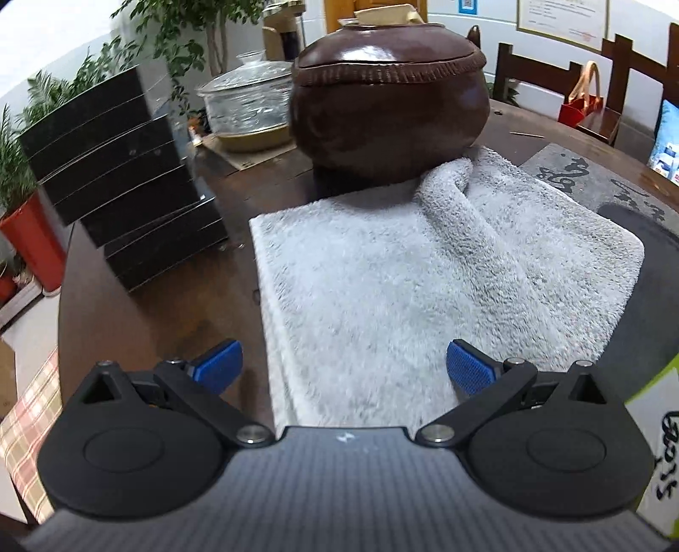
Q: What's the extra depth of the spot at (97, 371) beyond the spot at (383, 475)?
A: Just about 2.3 centimetres.
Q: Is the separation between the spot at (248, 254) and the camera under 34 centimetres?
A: Yes.
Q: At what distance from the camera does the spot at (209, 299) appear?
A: Looks like 20.2 centimetres.
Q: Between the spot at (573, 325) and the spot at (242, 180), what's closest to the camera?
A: That's the spot at (573, 325).
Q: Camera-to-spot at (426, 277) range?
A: I'd estimate 19.4 centimetres.
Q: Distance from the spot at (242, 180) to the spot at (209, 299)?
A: Somewhere around 17.5 centimetres.
